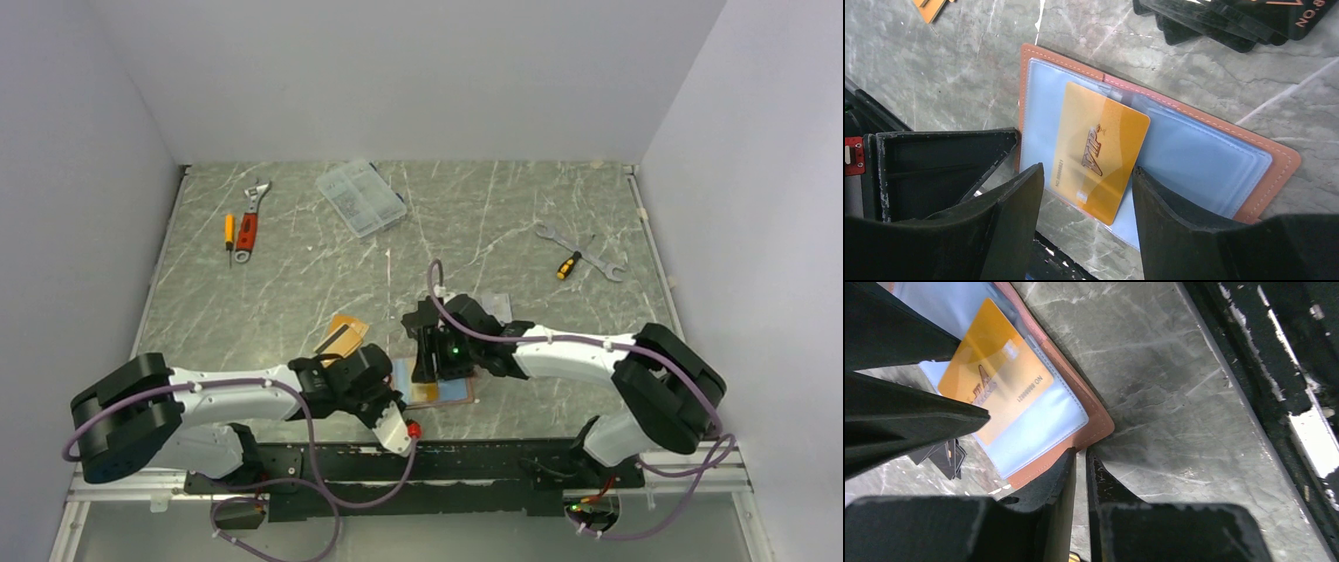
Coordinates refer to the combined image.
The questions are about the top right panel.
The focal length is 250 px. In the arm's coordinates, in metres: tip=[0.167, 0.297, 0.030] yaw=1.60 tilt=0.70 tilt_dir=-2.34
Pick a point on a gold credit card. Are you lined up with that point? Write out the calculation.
Gold credit card: pixel (1098, 152)
Spot straight below the gripper: (1096, 163)
Offset right in the image: about 0.001 m
Offset up in the image: about 0.008 m
Image right, in the arm's axes = (cos(yaw), sin(yaw)) = (cos(1.60), sin(1.60)) = (-0.029, 1.000)
Image up, in the arm's axes = (-sin(yaw), cos(yaw)) = (-1.000, -0.029)
Move = offset right * image right + offset up * image up = 0.001 * (-0.029, 1.000) + 0.008 * (-1.000, -0.029) = (-0.008, 0.001) m
Goal = tip + move = (0.167, 0.297) + (-0.008, 0.001) = (0.159, 0.298) m
Distance to move = sqrt((-0.008)^2 + 0.001^2) = 0.008 m
Lined up (within 0.02 m)? 0.008 < 0.02, so yes
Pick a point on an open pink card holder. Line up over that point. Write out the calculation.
Open pink card holder: pixel (1200, 157)
Spot straight below the gripper: (1096, 163)
Offset right in the image: about 0.059 m
Offset up in the image: about 0.016 m
Image right, in the arm's axes = (cos(yaw), sin(yaw)) = (cos(1.60), sin(1.60)) = (-0.029, 1.000)
Image up, in the arm's axes = (-sin(yaw), cos(yaw)) = (-1.000, -0.029)
Move = offset right * image right + offset up * image up = 0.059 * (-0.029, 1.000) + 0.016 * (-1.000, -0.029) = (-0.018, 0.059) m
Goal = tip + move = (0.167, 0.297) + (-0.018, 0.059) = (0.149, 0.356) m
Distance to move = sqrt((-0.018)^2 + 0.059^2) = 0.062 m
Lined up before moving (within 0.02 m)? 0.062 >= 0.02, so no
